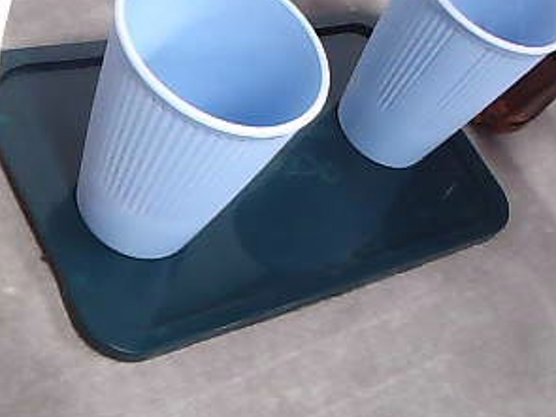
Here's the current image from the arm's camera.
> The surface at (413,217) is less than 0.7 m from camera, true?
Yes
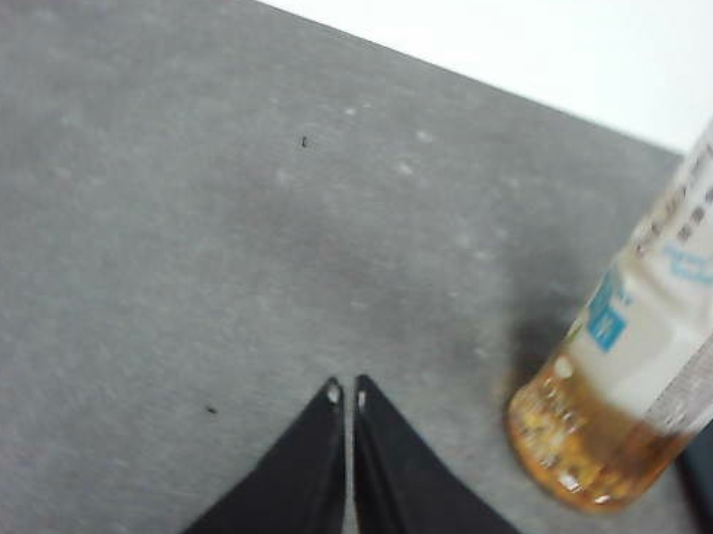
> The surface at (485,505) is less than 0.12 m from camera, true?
Yes
